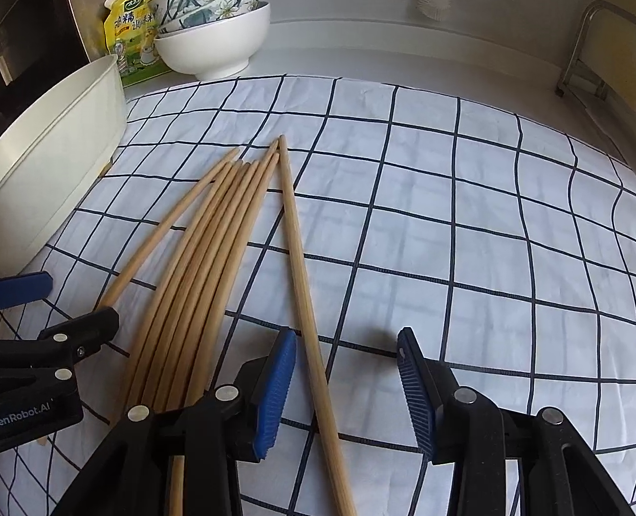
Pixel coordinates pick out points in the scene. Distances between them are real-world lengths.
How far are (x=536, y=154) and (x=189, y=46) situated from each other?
1.058 ft

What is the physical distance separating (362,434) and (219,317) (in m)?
0.082

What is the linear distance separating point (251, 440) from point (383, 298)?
0.292 ft

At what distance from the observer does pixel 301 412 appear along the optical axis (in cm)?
11.1

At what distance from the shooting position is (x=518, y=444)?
56 mm

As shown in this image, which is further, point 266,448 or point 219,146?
point 219,146

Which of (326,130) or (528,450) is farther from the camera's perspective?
(326,130)

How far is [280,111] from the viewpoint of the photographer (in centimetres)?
21.7

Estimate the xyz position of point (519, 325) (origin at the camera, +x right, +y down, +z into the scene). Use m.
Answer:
(0.097, 0.032, 0.119)

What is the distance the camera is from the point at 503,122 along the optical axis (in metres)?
0.169

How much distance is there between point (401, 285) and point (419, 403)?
0.219ft

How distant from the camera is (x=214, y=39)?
0.738 feet

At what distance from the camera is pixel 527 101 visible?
246 mm

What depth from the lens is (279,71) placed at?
288mm

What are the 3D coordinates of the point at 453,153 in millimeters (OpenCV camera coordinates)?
(92, -74, 183)

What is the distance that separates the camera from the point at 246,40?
9.65 inches

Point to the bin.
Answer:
(40, 165)

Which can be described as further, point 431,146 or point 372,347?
point 431,146
